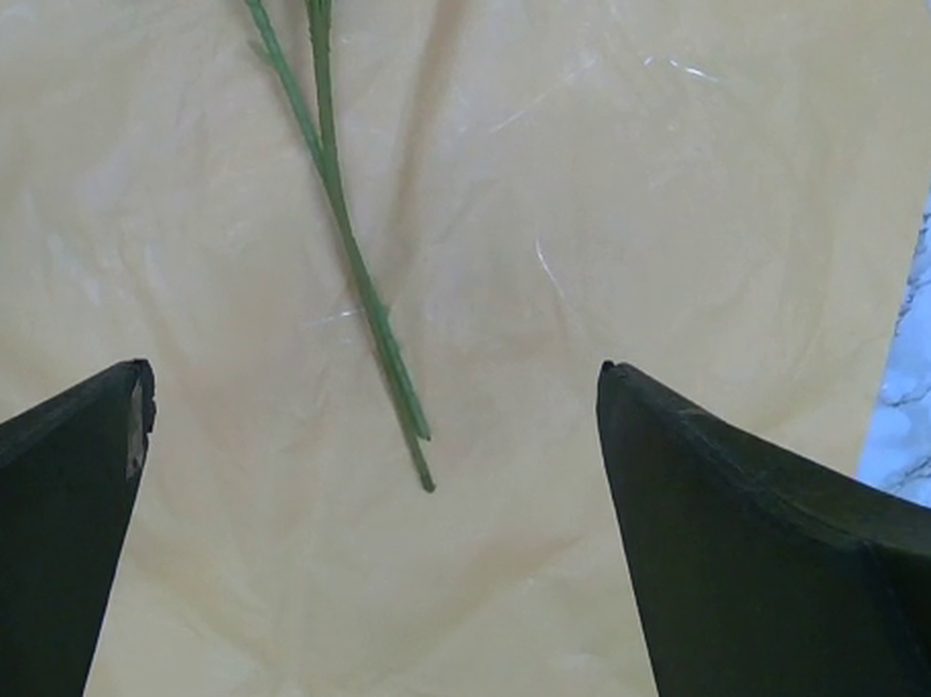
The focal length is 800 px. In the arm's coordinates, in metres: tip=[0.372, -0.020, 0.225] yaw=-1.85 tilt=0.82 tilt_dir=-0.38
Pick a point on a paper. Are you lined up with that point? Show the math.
Paper: pixel (647, 82)
Where the gripper would land, going straight down: (344, 296)
Gap right in the image ≈ 0.136 m
Gap up in the image ≈ 0.096 m
Image right, in the arm's axes = (cos(yaw), sin(yaw)) = (cos(-1.85), sin(-1.85)) = (-0.276, -0.961)
Image up, in the arm's axes = (-sin(yaw), cos(yaw)) = (0.961, -0.276)
Move = gap right × image right + gap up × image up = 0.136 × (-0.276, -0.961) + 0.096 × (0.961, -0.276) = (0.055, -0.157) m
New position = tip + move = (0.372, -0.020) + (0.055, -0.157) = (0.427, -0.177) m
Length of the move = √(0.055² + (-0.157)²) = 0.166 m
Lined up (within 0.02 m)? 0.166 ≥ 0.02, so no
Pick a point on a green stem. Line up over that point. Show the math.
Green stem: pixel (411, 417)
Where the gripper would land, going straight down: (344, 296)
Gap right in the image ≈ 0.030 m
Gap up in the image ≈ -0.055 m
Image right, in the arm's axes = (cos(yaw), sin(yaw)) = (cos(-1.85), sin(-1.85)) = (-0.276, -0.961)
Image up, in the arm's axes = (-sin(yaw), cos(yaw)) = (0.961, -0.276)
Move = gap right × image right + gap up × image up = 0.030 × (-0.276, -0.961) + (-0.055) × (0.961, -0.276) = (-0.061, -0.014) m
New position = tip + move = (0.372, -0.020) + (-0.061, -0.014) = (0.311, -0.034) m
Length of the move = √((-0.061)² + (-0.014)²) = 0.063 m
Lined up to begin with (within 0.02 m)? 0.063 ≥ 0.02, so no
